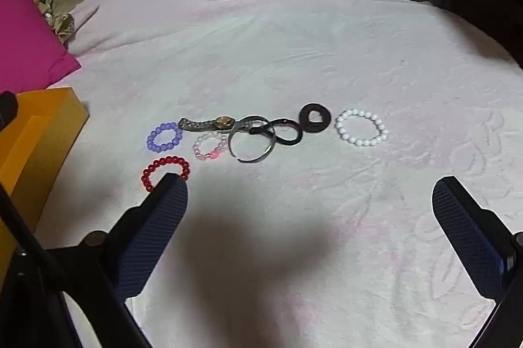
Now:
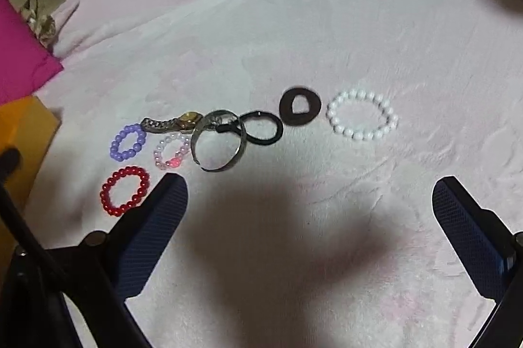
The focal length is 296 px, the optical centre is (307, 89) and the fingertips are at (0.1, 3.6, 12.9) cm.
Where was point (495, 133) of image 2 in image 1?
[461, 146]
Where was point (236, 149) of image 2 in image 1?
[268, 147]
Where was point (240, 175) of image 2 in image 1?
[270, 166]
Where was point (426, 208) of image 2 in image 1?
[408, 194]
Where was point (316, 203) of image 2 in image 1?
[328, 187]
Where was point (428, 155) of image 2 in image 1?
[410, 158]
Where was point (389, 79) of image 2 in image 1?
[382, 102]
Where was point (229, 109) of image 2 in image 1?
[262, 115]
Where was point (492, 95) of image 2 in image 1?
[461, 120]
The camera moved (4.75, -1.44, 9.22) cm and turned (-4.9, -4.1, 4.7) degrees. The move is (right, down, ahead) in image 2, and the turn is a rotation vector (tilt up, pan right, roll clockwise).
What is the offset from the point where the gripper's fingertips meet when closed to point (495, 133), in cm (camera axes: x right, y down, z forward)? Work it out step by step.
Same point in image 1: (461, 146)
Lens distortion: large, but it has little effect on this depth
Without the rotation = (461, 146) rotated by (4.9, 4.1, -4.7) degrees = (490, 108)
Parallax in y = 108 - 133 = -25 px
Pixels from centre = 108 - 89 = 19 px
Depth = (focal length * move down - pixels from centre * move ahead) / parallax = (296 * (-1.44) - 19 * 9.22) / (-25) = (-426.24 - 175.18) / (-25) = -601.42 / (-25) = 24.1 cm
Right of the camera: about 18.1 cm
Down from the camera: about 4.2 cm
Offset = (right, down, depth) - fingertips = (18.1, 4.2, 24.1) - (0.1, 3.6, 12.9) = (18.0, 0.6, 11.2) cm
Would the fingertips close on that exact spot? no
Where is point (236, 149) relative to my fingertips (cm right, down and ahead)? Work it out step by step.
Same point in image 1: (268, 147)
Lens distortion: small
Without the rotation = (268, 147) rotated by (4.9, 4.1, -4.7) degrees = (293, 123)
Parallax in x = 293 - 236 = 57 px
Pixels from centre = 293 - 307 = -14 px
Depth = (focal length * move right - pixels from centre * move ahead) / parallax = (296 * 4.75 - (-14) * 9.22) / 57 = (1406 - (-129.08)) / 57 = 1535.08 / 57 = 26.9 cm
Right of the camera: about -6.7 cm
Down from the camera: about 5.7 cm
Offset = (right, down, depth) - fingertips = (-6.7, 5.7, 26.9) - (0.1, 3.6, 12.9) = (-6.8, 2.1, 14.0) cm
Would the fingertips close on that exact spot? no
